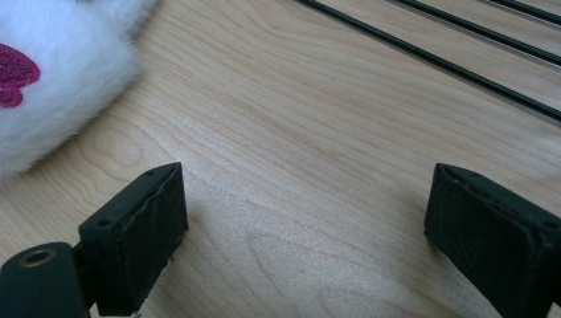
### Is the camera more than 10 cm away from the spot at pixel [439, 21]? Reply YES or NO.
YES

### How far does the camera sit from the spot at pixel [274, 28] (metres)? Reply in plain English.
The spot at pixel [274, 28] has a depth from the camera of 0.149 m.

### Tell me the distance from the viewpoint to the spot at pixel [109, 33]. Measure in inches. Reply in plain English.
The distance between the lens and the spot at pixel [109, 33] is 5.2 in.

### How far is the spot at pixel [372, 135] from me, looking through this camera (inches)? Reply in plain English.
The spot at pixel [372, 135] lies at roughly 4.6 in from the camera.

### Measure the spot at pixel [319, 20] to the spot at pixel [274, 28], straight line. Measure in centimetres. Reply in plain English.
Between the spot at pixel [319, 20] and the spot at pixel [274, 28], the distance is 2.4 cm.

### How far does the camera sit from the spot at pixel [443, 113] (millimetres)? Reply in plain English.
Seen from the camera, the spot at pixel [443, 113] lies at a depth of 122 mm.

